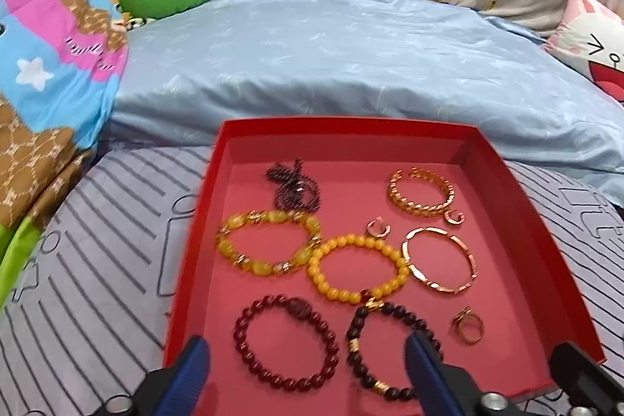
In the photo, is the jewelry near 296,307 further right or further left than the red tray near 529,303?
[1] left [2] right
1
Does the jewelry near 296,307 come in wider than 2cm?
[1] Yes [2] No
1
